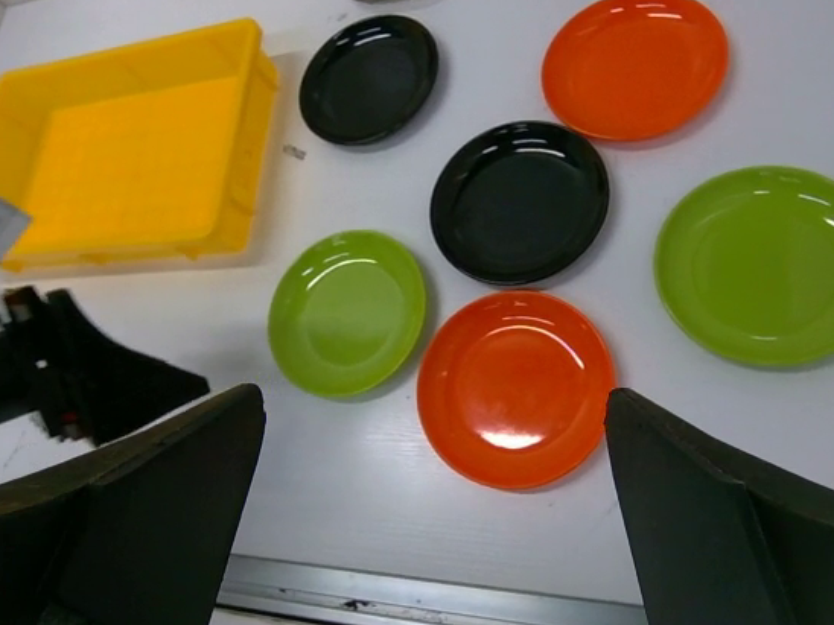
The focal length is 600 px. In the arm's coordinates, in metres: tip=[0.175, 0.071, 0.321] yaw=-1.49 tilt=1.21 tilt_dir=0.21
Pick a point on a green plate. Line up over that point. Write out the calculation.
Green plate: pixel (773, 257)
Where the gripper would land: (591, 477)
Gap right in the picture ≈ 0.140 m
Gap up in the picture ≈ 0.151 m
Picture right, in the arm's axes = (cos(yaw), sin(yaw)) = (cos(-1.49), sin(-1.49)) = (0.081, -0.997)
Picture up, in the arm's axes = (-sin(yaw), cos(yaw)) = (0.997, 0.081)
Move = gap right * picture right + gap up * picture up = 0.140 * (0.081, -0.997) + 0.151 * (0.997, 0.081) = (0.162, -0.127) m
Goal = tip + move = (0.175, 0.071) + (0.162, -0.127) = (0.337, -0.056) m
Distance to move = sqrt(0.162^2 + (-0.127)^2) = 0.206 m
Already lined up (within 0.02 m)? 0.206 >= 0.02, so no
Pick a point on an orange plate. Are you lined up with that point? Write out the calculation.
Orange plate: pixel (518, 379)
Where the gripper would land: (591, 477)
Gap right in the picture ≈ -0.051 m
Gap up in the picture ≈ 0.075 m
Picture right, in the arm's axes = (cos(yaw), sin(yaw)) = (cos(-1.49), sin(-1.49)) = (0.081, -0.997)
Picture up, in the arm's axes = (-sin(yaw), cos(yaw)) = (0.997, 0.081)
Move = gap right * picture right + gap up * picture up = -0.051 * (0.081, -0.997) + 0.075 * (0.997, 0.081) = (0.071, 0.057) m
Goal = tip + move = (0.175, 0.071) + (0.071, 0.057) = (0.246, 0.128) m
Distance to move = sqrt(0.071^2 + 0.057^2) = 0.091 m
Lined up (within 0.02 m)? 0.091 >= 0.02, so no
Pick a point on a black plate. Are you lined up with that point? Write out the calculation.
Black plate: pixel (521, 198)
Where the gripper would land: (591, 477)
Gap right in the picture ≈ -0.044 m
Gap up in the picture ≈ 0.230 m
Picture right, in the arm's axes = (cos(yaw), sin(yaw)) = (cos(-1.49), sin(-1.49)) = (0.081, -0.997)
Picture up, in the arm's axes = (-sin(yaw), cos(yaw)) = (0.997, 0.081)
Move = gap right * picture right + gap up * picture up = -0.044 * (0.081, -0.997) + 0.230 * (0.997, 0.081) = (0.226, 0.062) m
Goal = tip + move = (0.175, 0.071) + (0.226, 0.062) = (0.401, 0.133) m
Distance to move = sqrt(0.226^2 + 0.062^2) = 0.234 m
Lined up (within 0.02 m)? 0.234 >= 0.02, so no
